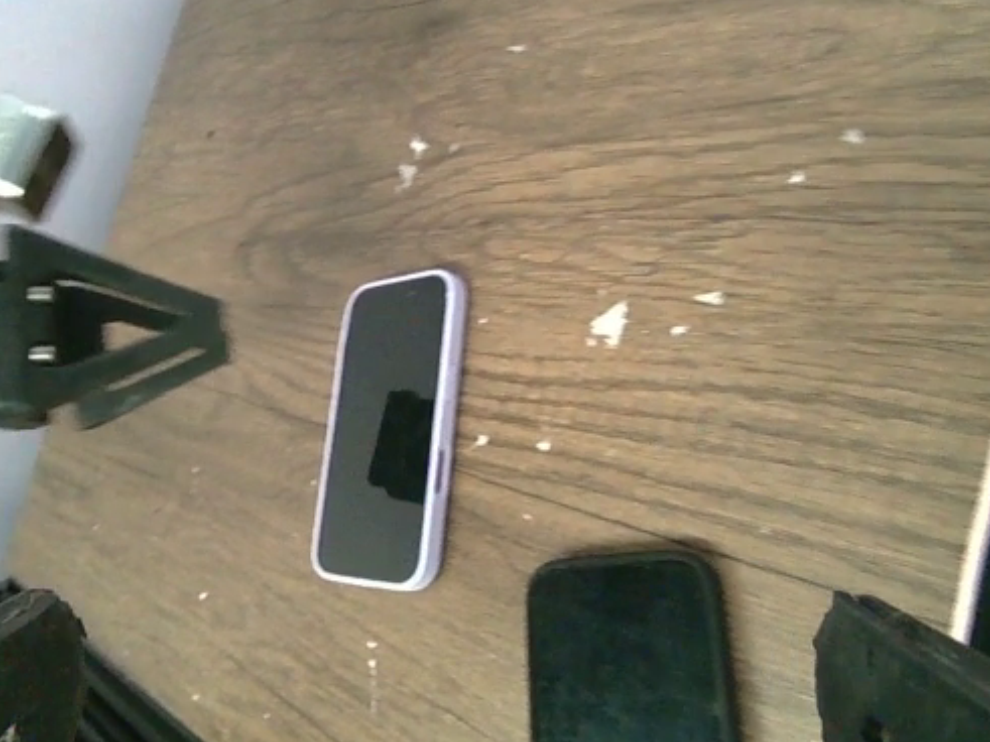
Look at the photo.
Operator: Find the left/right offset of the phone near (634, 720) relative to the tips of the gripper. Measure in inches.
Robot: 2.6 inches to the right
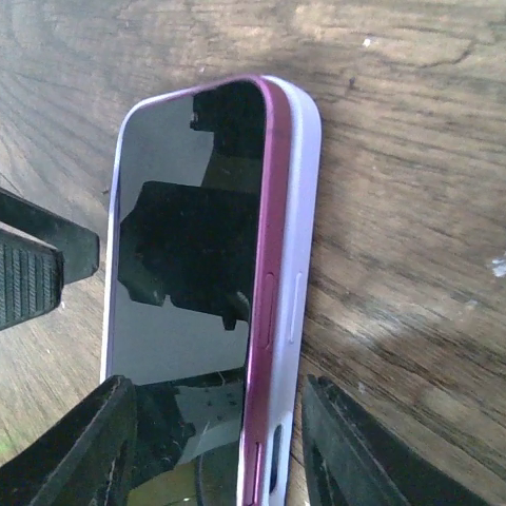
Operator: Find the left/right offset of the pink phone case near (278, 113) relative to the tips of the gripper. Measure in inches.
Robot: 0.5 inches to the right
